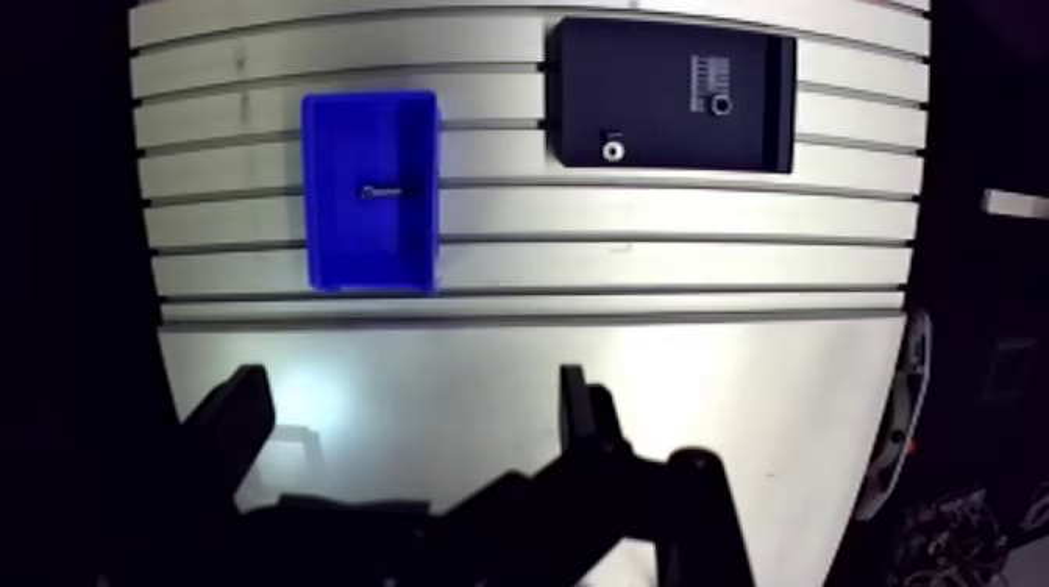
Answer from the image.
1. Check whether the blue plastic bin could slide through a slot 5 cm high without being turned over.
no
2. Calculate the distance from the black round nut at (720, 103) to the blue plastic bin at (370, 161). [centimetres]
30.8 cm
